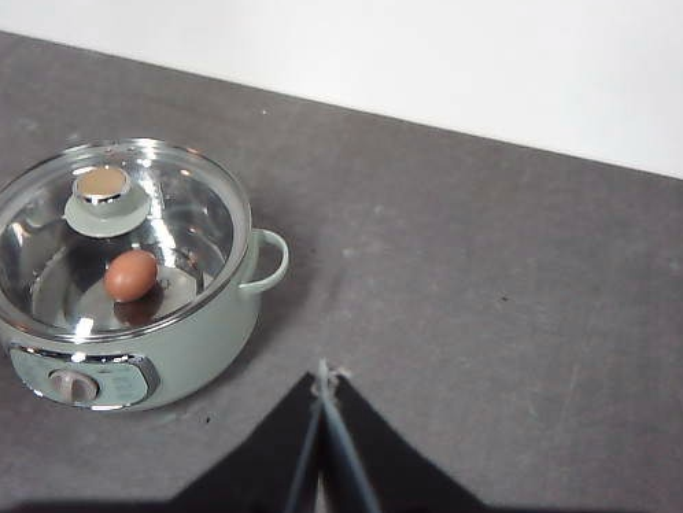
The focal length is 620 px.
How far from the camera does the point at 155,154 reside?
59.4cm

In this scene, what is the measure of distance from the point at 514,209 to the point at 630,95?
0.663 feet

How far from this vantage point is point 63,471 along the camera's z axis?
1.745 ft

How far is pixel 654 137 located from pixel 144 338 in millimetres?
689

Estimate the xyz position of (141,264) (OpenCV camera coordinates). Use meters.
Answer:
(-0.188, 0.007, 0.578)

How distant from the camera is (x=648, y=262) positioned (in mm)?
737

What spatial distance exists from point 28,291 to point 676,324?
2.179ft

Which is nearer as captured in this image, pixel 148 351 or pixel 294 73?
pixel 148 351

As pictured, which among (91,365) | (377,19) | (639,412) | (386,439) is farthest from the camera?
(377,19)

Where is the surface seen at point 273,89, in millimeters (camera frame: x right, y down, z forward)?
(-100, -246, 916)

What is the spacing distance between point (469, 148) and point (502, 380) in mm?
358

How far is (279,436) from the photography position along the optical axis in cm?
9.7

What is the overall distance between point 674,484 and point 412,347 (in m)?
0.265

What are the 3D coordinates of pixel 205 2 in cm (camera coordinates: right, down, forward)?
(-18.7, -34.8, 85.2)

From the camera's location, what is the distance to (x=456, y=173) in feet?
2.686

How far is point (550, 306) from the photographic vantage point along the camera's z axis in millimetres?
686

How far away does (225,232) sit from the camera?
57.8 cm

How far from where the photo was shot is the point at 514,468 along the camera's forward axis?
0.564 meters

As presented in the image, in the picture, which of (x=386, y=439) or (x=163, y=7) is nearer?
(x=386, y=439)

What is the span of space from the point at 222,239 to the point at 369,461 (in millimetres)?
512

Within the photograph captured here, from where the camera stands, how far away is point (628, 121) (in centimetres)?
81.2

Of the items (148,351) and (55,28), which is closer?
(148,351)

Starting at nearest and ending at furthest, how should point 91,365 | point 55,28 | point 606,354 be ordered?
point 91,365
point 606,354
point 55,28
